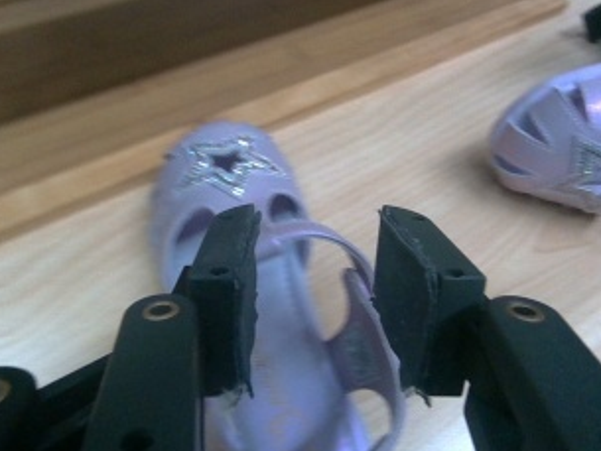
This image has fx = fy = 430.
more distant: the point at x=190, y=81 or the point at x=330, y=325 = The point at x=190, y=81.
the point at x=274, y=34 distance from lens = 30.7 cm.
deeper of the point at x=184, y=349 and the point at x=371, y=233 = The point at x=371, y=233.
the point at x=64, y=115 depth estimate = 24.7 cm.
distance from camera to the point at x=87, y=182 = 21.5 cm.
